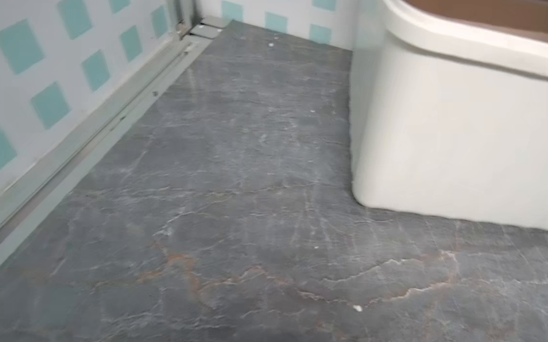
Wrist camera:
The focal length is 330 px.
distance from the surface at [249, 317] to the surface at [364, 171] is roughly 4.3 in
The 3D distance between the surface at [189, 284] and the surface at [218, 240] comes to 1.3 in.
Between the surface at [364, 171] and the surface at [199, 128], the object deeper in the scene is the surface at [199, 128].
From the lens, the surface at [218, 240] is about 8.6 in away.
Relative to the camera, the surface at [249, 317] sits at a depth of 7.2 in.
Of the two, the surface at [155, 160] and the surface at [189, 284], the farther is the surface at [155, 160].
